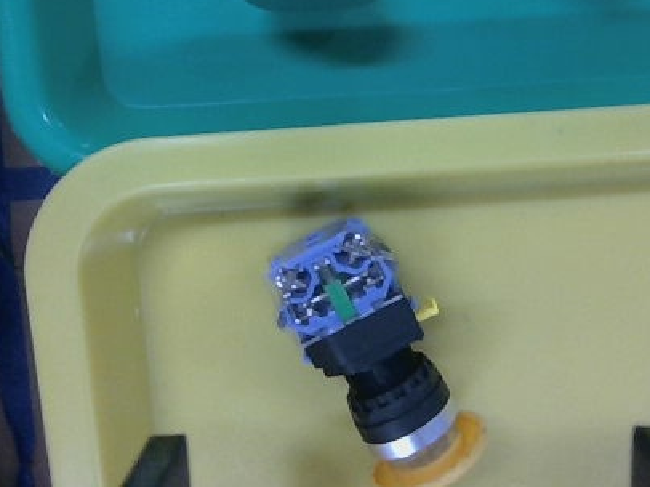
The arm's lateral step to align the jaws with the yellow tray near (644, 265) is 9 cm to the right.
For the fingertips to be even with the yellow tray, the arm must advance 10 cm.
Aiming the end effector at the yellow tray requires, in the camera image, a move up.
